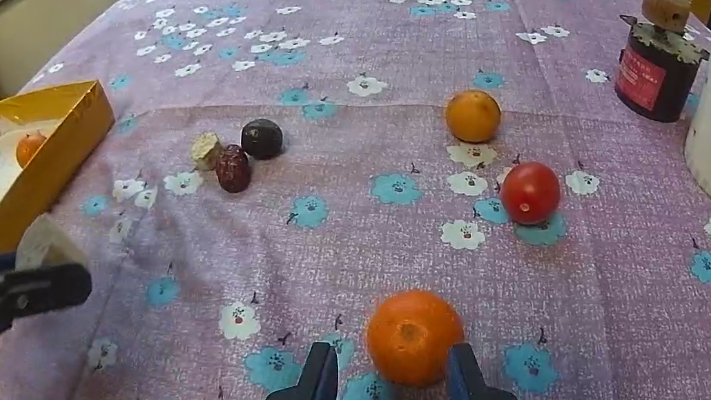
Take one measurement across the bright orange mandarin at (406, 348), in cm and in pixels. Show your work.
True size ≈ 3.5 cm
Edge pixels: (389, 381), (435, 294)
Apparent size = √((435 − 389)² + (381 − 294)²) = 98 px
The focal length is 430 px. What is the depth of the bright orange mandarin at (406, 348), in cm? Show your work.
Distance from the camera = focal length × true size ÷ apparent size = 430 × 3.5 ÷ 98 = 15.4 cm
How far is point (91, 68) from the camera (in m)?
0.39
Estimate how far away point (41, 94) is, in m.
0.29
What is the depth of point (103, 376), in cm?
16.7
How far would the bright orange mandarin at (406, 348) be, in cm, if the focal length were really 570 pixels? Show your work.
Distance from the camera = focal length × true size ÷ apparent size = 570 × 3.5 ÷ 98 = 20.4 cm
